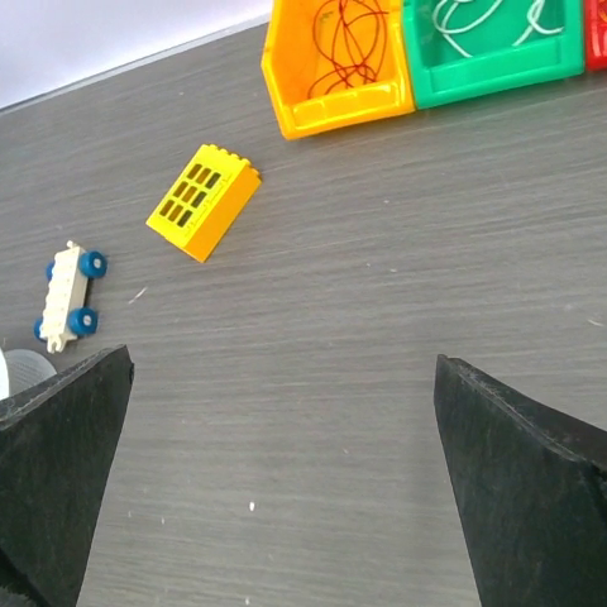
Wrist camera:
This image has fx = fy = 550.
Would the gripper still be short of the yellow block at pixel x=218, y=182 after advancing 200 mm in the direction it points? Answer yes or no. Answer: yes
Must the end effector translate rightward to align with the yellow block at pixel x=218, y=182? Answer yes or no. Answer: no
